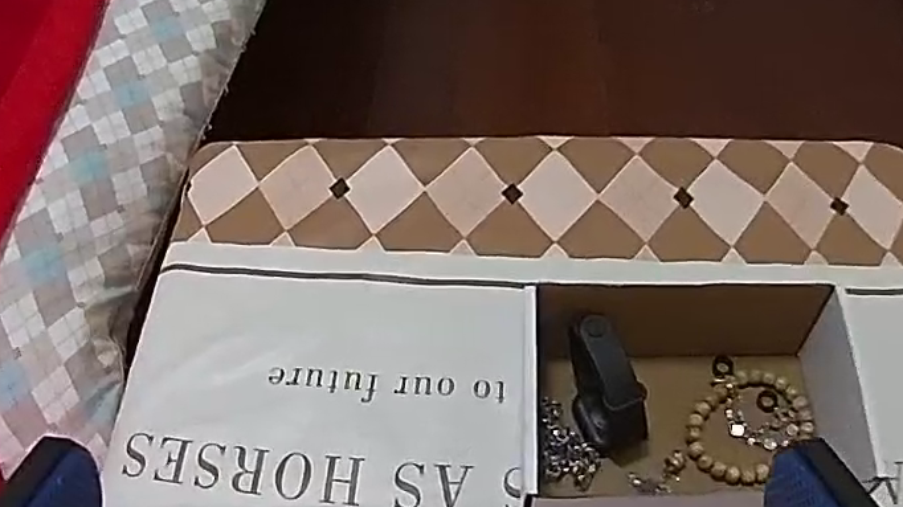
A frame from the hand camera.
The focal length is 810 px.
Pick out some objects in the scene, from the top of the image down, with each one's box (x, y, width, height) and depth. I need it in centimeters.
wooden bead bracelet: [666, 357, 150, 129]; 43.5 cm
silver metal chain: [538, 397, 62, 95]; 43.1 cm

